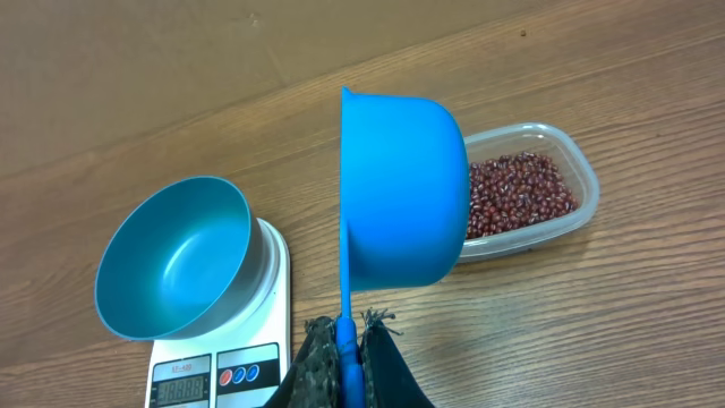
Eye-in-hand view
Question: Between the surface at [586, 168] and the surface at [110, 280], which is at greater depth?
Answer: the surface at [110, 280]

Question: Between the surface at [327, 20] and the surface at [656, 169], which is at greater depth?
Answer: the surface at [327, 20]

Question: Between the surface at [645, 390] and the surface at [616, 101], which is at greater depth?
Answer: the surface at [616, 101]

